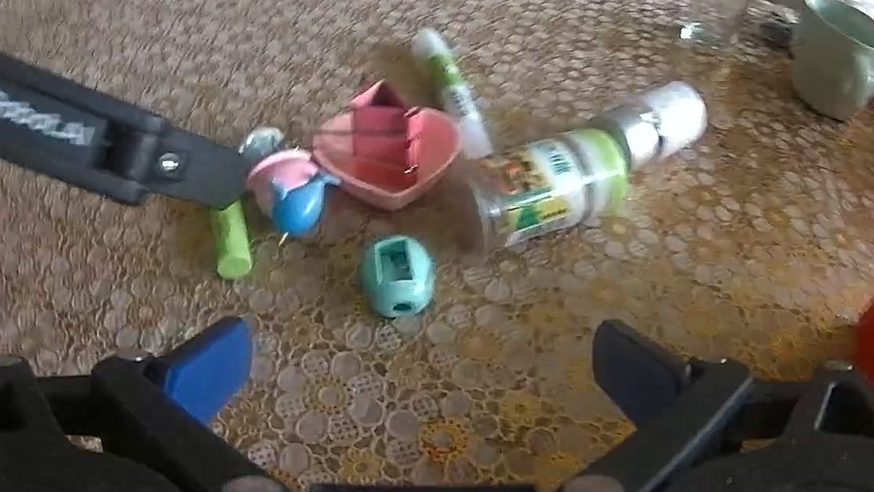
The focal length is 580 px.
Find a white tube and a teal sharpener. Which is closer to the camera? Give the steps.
White tube: at (448, 83), depth ≈ 34.9 cm
Teal sharpener: at (398, 270), depth ≈ 25.0 cm
Comparison: 25.0 < 34.9
Closer: teal sharpener
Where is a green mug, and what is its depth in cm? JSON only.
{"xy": [837, 68], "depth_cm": 33.9}
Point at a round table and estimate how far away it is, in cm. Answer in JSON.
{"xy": [141, 33], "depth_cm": 43.0}
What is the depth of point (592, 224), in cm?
29.1
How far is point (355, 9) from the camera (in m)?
0.453
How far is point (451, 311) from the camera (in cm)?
25.1
